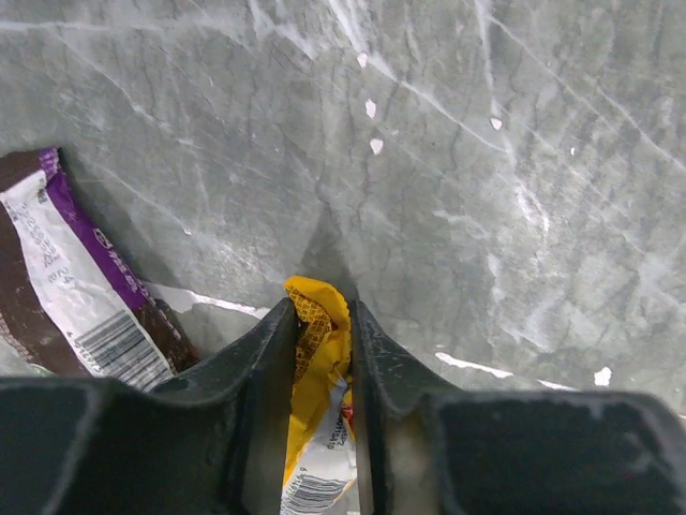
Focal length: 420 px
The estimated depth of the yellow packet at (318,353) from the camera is 4.7 inches.
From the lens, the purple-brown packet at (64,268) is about 5.1 inches away.
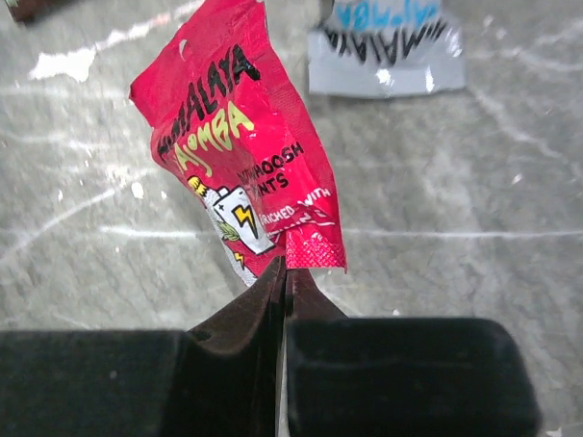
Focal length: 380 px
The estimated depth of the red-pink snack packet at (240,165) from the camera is 5.0 inches.
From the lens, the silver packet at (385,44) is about 7.9 inches away.
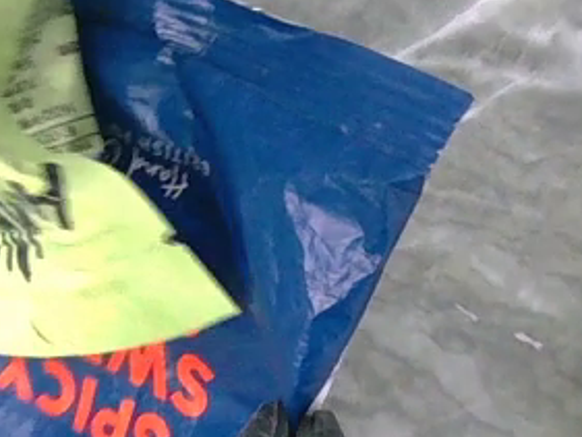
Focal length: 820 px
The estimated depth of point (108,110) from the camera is 7.0 inches.
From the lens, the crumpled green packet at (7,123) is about 6.2 inches away.
